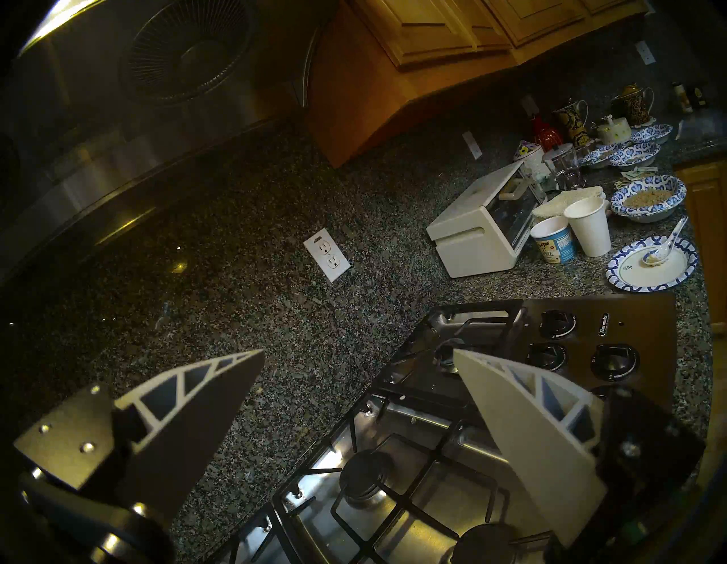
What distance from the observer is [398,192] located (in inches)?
31.12

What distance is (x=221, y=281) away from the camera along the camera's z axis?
1.698ft

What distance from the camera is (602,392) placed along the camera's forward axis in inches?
10.81

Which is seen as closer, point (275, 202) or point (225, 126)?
point (225, 126)

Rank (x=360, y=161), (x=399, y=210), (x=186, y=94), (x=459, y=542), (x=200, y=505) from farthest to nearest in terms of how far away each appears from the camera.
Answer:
(x=399, y=210)
(x=360, y=161)
(x=200, y=505)
(x=186, y=94)
(x=459, y=542)

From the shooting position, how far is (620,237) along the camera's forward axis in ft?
1.679

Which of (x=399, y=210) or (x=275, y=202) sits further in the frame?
(x=399, y=210)

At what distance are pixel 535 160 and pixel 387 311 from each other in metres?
0.930

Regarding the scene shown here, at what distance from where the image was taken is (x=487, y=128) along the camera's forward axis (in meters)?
1.127

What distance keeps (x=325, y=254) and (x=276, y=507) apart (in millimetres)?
508

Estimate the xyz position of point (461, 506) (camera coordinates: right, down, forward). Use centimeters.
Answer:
(12.5, 27.7, 29.6)

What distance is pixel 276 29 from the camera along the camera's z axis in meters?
0.377

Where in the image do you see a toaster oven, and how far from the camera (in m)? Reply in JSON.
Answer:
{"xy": [483, 225], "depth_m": 0.673}

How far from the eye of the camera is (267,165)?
0.592 m

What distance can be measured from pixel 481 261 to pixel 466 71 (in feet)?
1.553

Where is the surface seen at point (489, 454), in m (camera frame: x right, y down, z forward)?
(0.174, 0.235, 0.338)

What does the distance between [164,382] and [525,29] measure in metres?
1.249

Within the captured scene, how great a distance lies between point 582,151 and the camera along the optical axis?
992 mm
